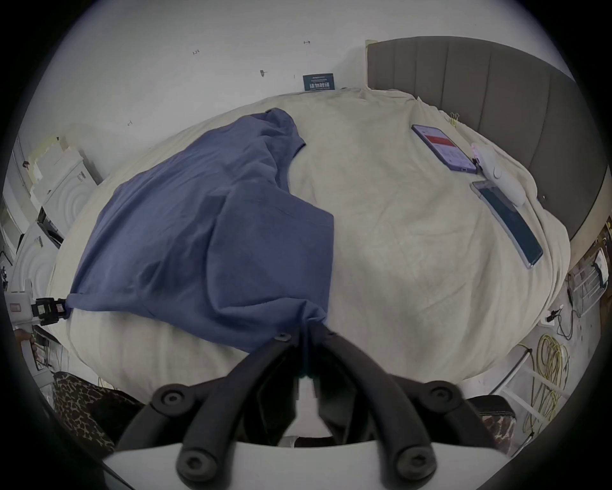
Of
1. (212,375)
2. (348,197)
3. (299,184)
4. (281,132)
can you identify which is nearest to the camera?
(212,375)

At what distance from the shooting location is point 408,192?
189 millimetres

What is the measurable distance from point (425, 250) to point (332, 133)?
267 millimetres

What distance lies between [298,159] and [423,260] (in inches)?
8.64

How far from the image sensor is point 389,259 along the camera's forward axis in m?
0.149

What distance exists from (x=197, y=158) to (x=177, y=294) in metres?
0.311

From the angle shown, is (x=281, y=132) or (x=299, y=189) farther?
(x=281, y=132)

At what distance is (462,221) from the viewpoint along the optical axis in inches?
6.10

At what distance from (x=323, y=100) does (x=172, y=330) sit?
2.340 feet

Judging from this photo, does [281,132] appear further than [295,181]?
Yes

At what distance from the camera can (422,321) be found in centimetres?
11.6

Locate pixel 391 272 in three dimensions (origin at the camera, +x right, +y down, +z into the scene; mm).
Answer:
(72, 23, 142)

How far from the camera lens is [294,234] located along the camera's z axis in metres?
0.162

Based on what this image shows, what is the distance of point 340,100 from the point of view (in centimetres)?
47.7

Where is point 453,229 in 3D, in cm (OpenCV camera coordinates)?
(15.8, -1.8, 15.3)

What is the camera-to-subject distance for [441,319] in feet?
0.369

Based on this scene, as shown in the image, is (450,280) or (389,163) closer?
(450,280)

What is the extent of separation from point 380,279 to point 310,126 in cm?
34.3

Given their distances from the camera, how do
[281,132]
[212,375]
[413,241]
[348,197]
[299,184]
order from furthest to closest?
1. [281,132]
2. [299,184]
3. [348,197]
4. [413,241]
5. [212,375]

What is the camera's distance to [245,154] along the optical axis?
10.26 inches

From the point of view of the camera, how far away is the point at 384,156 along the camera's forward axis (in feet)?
0.775

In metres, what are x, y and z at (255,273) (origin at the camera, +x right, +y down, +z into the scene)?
(-0.041, 0.023, 0.143)

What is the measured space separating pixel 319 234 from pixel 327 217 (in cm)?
2.1
